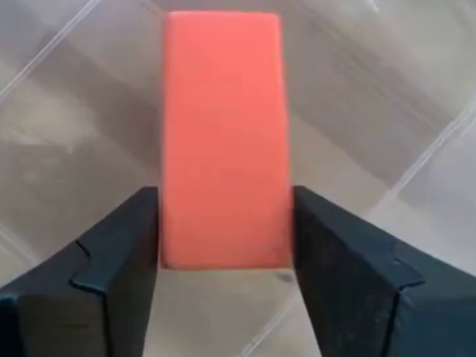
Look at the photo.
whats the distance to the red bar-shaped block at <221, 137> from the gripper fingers 2 cm
